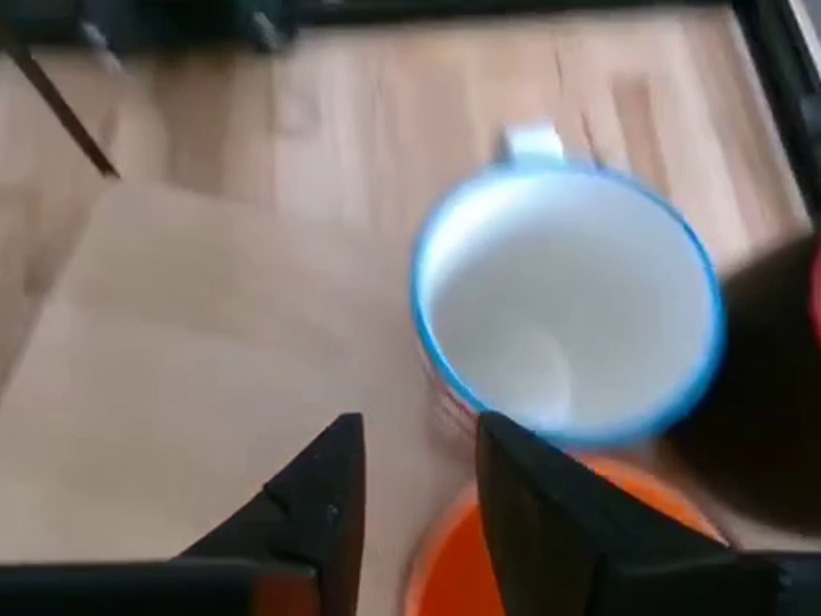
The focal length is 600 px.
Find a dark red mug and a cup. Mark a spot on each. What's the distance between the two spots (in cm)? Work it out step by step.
Dark red mug: pixel (812, 436), depth ≈ 16.5 cm
Cup: pixel (562, 247), depth ≈ 17.4 cm
Gap across the image ≈ 8.6 cm
Depth gap = 17.4 - 16.5 = 0.9 cm
Distance = √(gap across the image² + depth gap²) = √(8.6² + 0.9²) = 8.6 cm
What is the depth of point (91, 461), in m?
0.259
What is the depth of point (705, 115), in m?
0.368
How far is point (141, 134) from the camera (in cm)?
37.4
